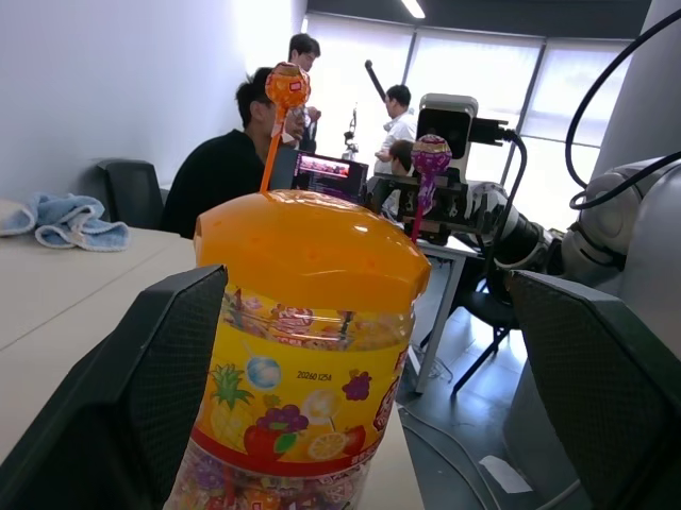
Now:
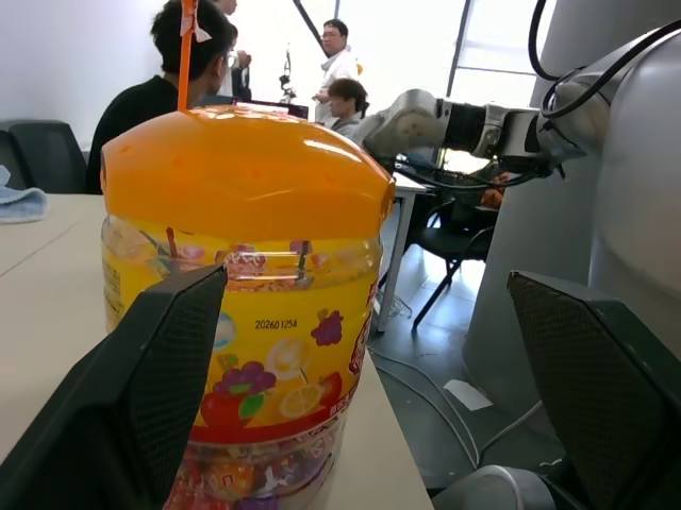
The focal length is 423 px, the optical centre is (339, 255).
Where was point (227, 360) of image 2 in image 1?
[270, 400]
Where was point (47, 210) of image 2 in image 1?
[128, 242]
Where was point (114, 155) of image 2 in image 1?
[209, 227]
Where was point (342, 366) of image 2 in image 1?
[366, 420]
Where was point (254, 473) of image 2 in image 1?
[280, 505]
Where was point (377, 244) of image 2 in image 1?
[410, 318]
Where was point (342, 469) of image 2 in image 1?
out of view
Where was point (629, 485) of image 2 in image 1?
on the gripper
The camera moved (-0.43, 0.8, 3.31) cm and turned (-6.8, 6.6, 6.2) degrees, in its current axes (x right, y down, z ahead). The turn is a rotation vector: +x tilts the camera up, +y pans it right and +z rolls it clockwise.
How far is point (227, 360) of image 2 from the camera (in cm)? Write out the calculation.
Same point in image 1: (270, 400)
Lens distortion: small
Without the rotation = (270, 400) rotated by (6.8, -6.6, -6.2) degrees = (236, 358)
Disparity in x = 236 - 227 = 9 px, too small to triangulate
Depth ≈ 14.3 cm
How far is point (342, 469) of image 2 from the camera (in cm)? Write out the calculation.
Same point in image 1: out of view, so can't triangulate
Depth ≈ 24.6 cm
